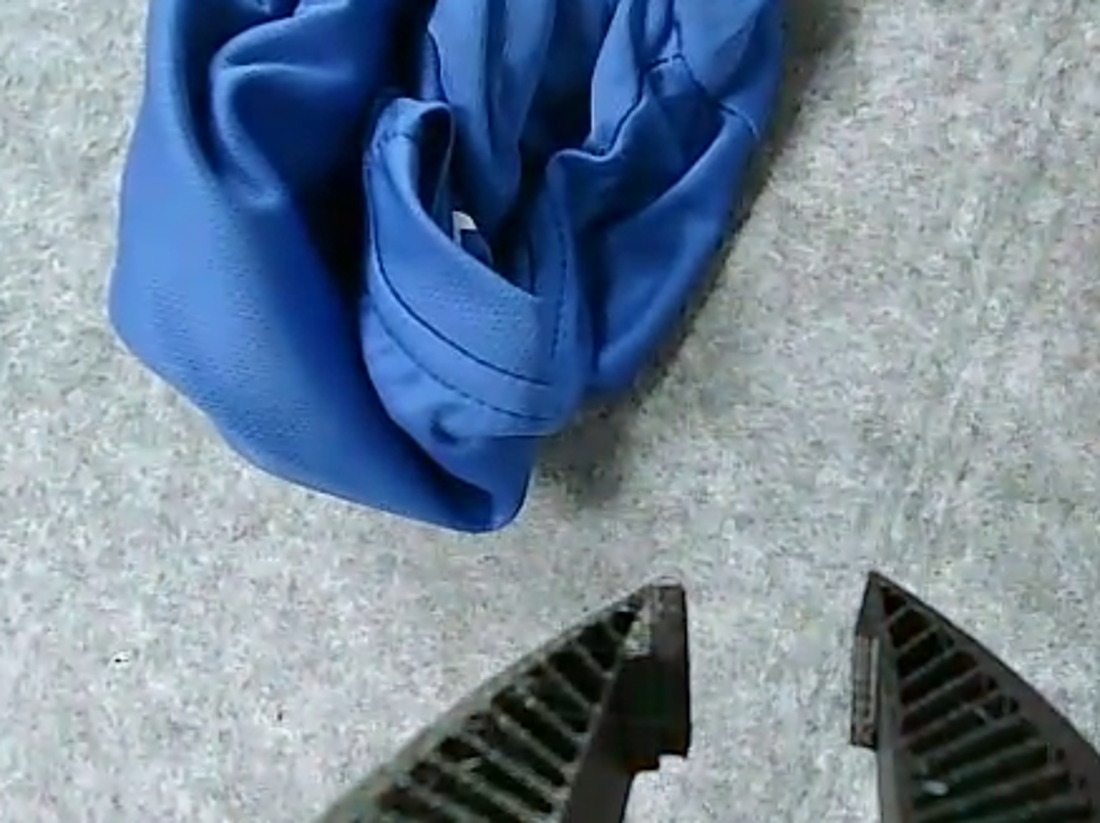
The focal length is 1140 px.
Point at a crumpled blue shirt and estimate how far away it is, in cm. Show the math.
Position in the image: (454, 167)
Endpoints: (144, 90), (739, 207)
Span in pixels = √((739 - 144)² + (207 - 90)²) = 606 px
True span ≈ 12.4 cm
Distance from the camera = focal length · true span / span in pixels = 1140 · 12.4 / 606 = 23.3 cm
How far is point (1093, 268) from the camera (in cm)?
24.5
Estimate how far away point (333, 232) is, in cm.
22.7
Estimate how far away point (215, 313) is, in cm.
21.1
